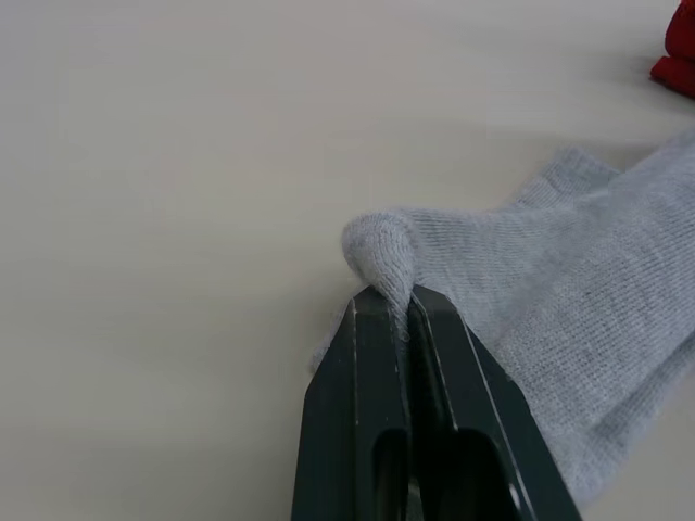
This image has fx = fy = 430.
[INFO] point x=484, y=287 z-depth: 11cm
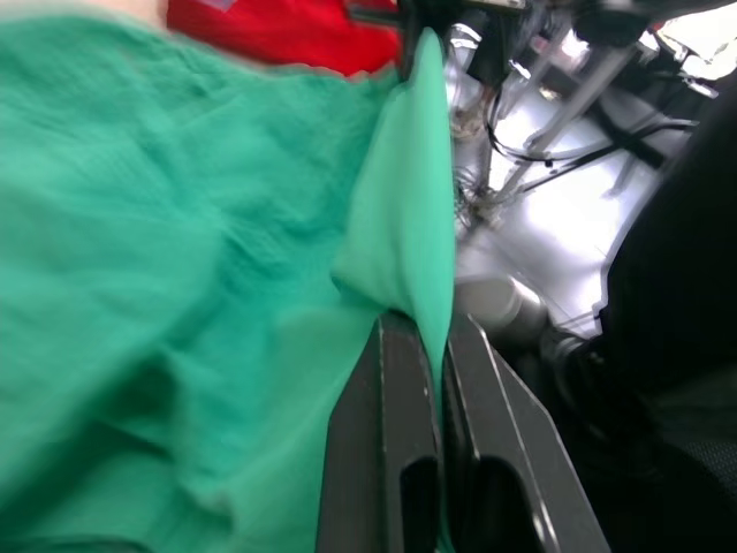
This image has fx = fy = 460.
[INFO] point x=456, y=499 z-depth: 6cm
